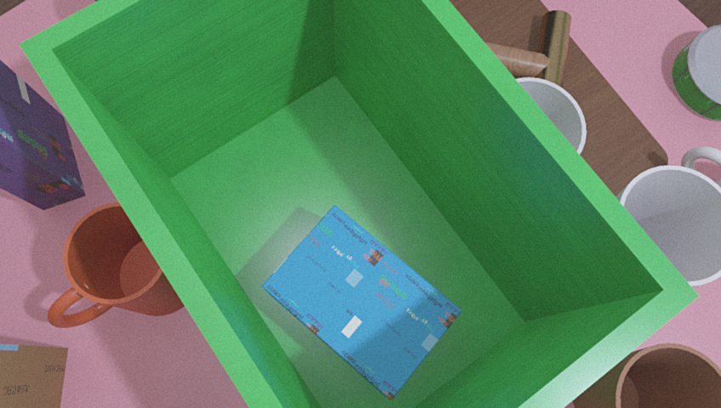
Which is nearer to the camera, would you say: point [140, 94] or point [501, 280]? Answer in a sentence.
Point [140, 94] is closest.
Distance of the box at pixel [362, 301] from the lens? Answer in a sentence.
That's 42.5 cm.
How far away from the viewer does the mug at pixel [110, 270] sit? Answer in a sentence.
It's about 46.5 cm away.
